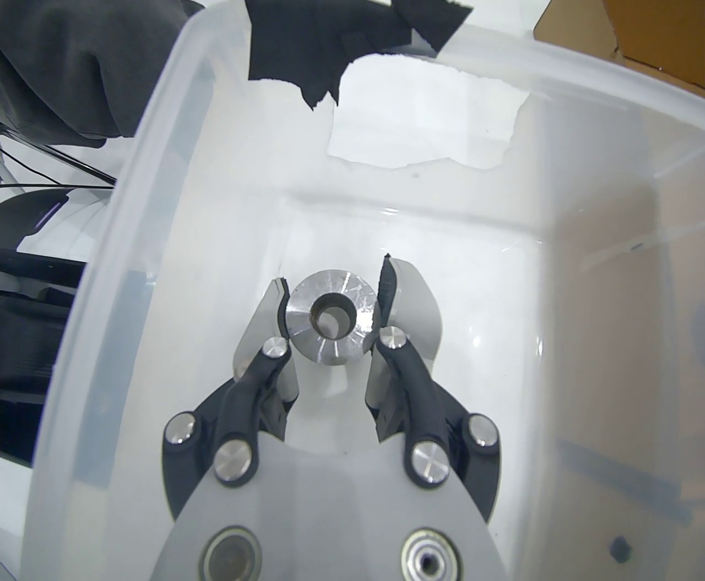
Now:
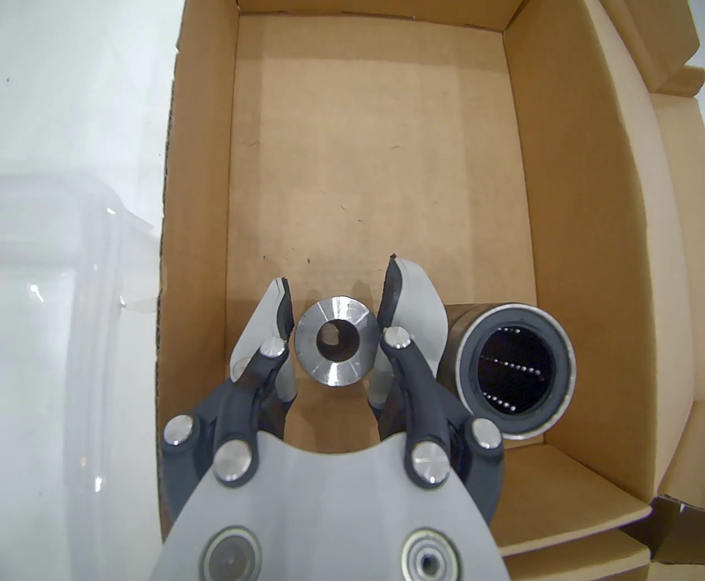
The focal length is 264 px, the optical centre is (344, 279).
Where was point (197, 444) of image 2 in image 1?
on the gripper
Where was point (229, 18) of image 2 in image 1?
[556, 34]
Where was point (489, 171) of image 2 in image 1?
out of view
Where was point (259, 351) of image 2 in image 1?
on the gripper
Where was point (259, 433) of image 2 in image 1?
on the gripper
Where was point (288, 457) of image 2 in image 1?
on the gripper
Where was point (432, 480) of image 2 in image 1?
on the gripper
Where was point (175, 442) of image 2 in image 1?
on the gripper
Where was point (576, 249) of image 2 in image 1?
out of view
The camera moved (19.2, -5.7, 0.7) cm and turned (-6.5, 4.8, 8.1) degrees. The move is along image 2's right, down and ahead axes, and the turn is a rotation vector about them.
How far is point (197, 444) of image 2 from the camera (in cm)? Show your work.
In image 1: it moves with the camera, so can't triangulate
Depth by eye ≈ 6.6 cm
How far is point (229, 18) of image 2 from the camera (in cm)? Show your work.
In image 1: (556, 34)
Lens distortion: too large to triangulate
Depth by eye ≈ 15.8 cm
